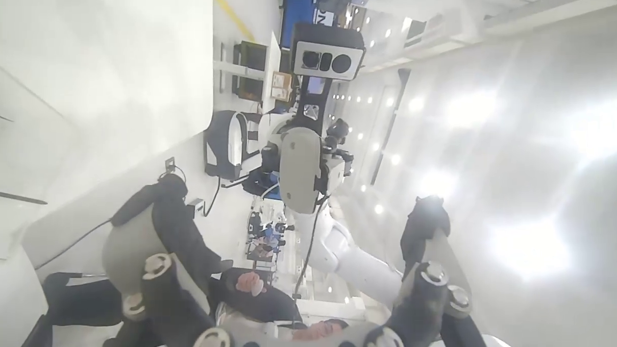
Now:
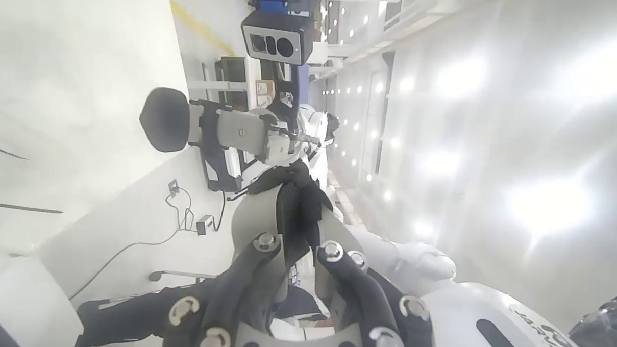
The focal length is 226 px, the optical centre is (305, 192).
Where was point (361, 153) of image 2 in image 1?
[360, 163]
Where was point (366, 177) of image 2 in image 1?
[361, 187]
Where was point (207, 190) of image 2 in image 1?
[204, 174]
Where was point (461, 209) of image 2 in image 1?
[447, 236]
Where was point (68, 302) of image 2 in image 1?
[35, 278]
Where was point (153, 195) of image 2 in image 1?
[146, 170]
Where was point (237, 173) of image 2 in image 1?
[237, 162]
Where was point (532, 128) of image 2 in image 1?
[529, 170]
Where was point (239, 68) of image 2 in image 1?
[258, 55]
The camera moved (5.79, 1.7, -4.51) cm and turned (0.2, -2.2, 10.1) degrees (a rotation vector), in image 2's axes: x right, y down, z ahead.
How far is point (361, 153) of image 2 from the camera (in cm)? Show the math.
Same point in image 1: (360, 163)
Lens distortion: small
With the camera's turn undone = (360, 163) rotated by (-0.2, 2.2, -10.1) degrees = (363, 153)
Shift in x = 363 - 361 = 2 px, too small to triangulate
Depth ~ 678.1 cm
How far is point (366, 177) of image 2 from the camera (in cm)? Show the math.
Same point in image 1: (361, 187)
Lens distortion: small
With the camera's turn undone = (361, 187) rotated by (-0.2, 2.2, -10.1) degrees = (369, 177)
Shift in x = 369 - 366 = 3 px, too small to triangulate
Depth ~ 669.1 cm
